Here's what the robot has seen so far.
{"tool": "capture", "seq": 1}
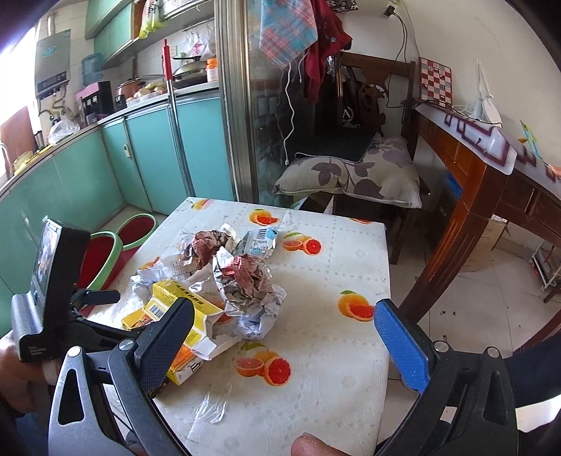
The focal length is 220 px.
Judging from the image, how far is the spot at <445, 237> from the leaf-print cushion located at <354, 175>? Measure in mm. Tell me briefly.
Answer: Looks like 373 mm.
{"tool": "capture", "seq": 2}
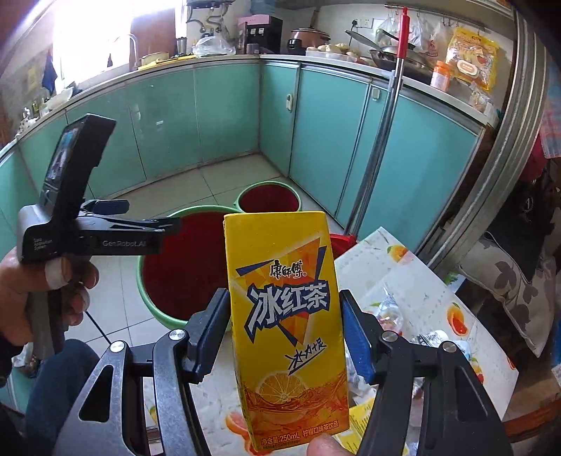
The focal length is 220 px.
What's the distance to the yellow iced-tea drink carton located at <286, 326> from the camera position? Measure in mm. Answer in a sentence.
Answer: That's 98 mm.
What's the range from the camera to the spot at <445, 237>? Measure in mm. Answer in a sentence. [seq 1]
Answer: It's 364 mm away.
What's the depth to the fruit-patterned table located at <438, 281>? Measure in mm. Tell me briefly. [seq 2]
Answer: Close to 348 mm.
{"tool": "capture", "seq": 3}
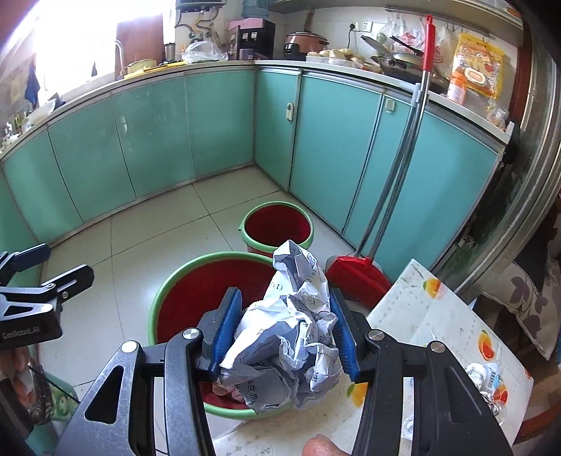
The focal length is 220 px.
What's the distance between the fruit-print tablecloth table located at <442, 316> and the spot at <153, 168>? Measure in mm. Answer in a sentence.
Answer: It comes to 1410 mm.
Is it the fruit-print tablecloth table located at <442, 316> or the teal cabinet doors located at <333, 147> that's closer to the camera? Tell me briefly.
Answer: The fruit-print tablecloth table, by the look of it.
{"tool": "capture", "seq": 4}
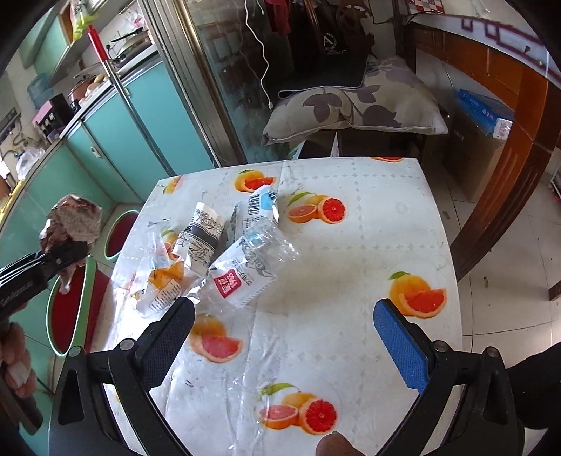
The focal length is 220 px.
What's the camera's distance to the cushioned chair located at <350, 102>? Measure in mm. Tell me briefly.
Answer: 449 mm.
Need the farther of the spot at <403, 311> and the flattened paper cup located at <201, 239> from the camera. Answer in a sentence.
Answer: The flattened paper cup located at <201, 239> is further.
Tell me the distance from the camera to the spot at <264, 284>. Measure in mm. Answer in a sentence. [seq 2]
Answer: That's 103 mm.
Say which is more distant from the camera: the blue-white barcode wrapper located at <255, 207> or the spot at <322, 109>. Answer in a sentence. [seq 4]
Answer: The spot at <322, 109> is more distant.
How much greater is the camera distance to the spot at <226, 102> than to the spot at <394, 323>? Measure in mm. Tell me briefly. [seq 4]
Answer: About 289 mm.
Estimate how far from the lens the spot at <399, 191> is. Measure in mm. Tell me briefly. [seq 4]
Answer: Roughly 278 mm from the viewpoint.
